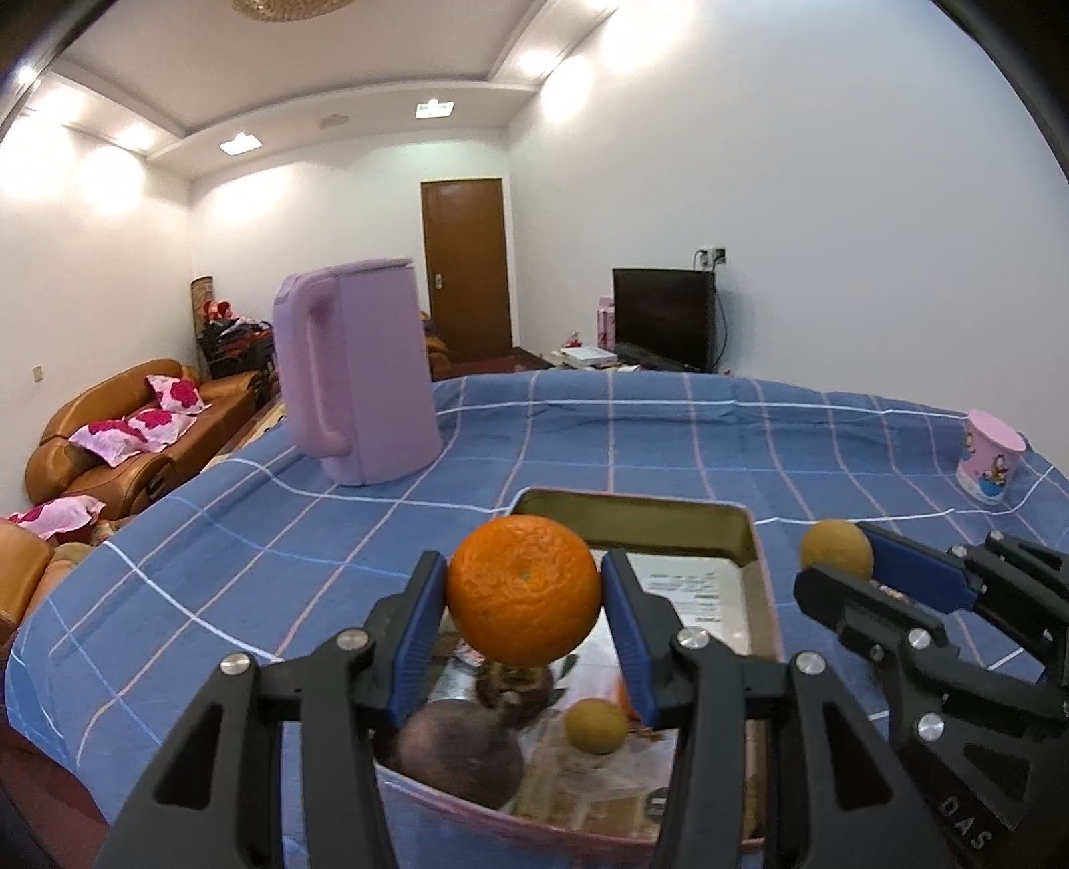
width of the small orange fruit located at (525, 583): 4.2 centimeters.
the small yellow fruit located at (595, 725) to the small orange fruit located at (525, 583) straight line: 8.6 centimeters.
